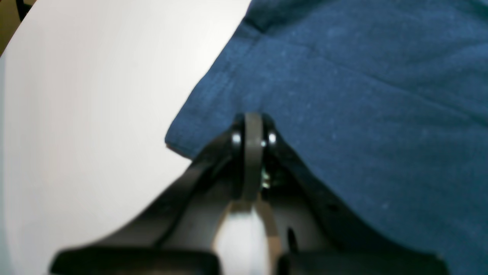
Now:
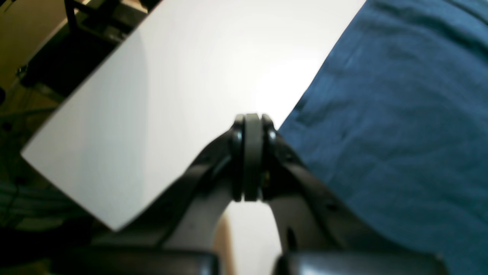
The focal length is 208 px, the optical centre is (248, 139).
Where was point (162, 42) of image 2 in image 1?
[23, 64]
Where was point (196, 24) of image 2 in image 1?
[74, 26]
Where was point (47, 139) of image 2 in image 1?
out of view
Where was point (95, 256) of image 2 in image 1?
on the gripper
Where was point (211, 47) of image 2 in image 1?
[90, 65]
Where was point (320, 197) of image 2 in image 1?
on the gripper
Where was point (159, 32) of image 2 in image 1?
[22, 45]
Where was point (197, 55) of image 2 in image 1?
[68, 82]
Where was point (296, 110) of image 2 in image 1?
hidden
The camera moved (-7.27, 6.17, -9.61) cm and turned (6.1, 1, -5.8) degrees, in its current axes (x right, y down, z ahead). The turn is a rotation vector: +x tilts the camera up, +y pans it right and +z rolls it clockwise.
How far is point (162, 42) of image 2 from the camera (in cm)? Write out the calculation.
In image 1: (23, 64)
Lens distortion: too large to triangulate
Depth by eye ≈ 26.9 cm
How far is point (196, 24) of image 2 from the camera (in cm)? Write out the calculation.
In image 1: (74, 26)
Lens distortion: small
Corrected for the turn = (74, 26) rotated by (-6.1, -1, 5.8) degrees = (88, 36)
Parallax in x = 88 - 196 = -108 px
Pixels from centre = 88 - 248 = -160 px
Depth = (focal length · move right - pixels from centre · move ahead) / parallax = (208 · (-7.27) - (-160) · (-9.61)) / (-108) = (-1512.16 - 1537.6) / (-108) = -3049.76 / (-108) = 28.2 cm
